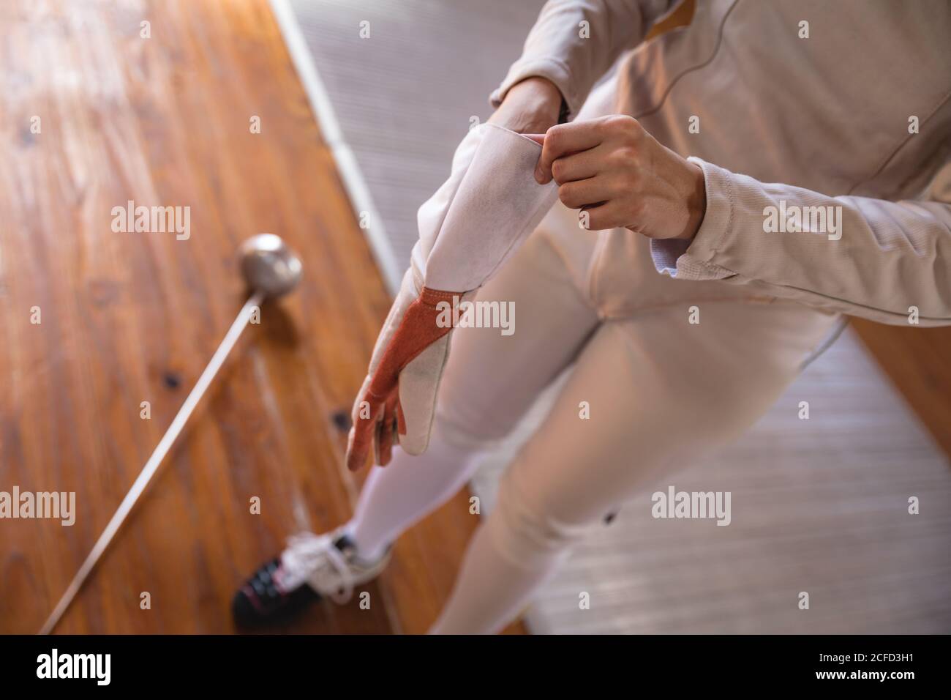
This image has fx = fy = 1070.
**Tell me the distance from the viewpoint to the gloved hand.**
1.05 meters

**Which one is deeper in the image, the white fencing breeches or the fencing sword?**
the fencing sword

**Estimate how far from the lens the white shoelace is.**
1.56 meters

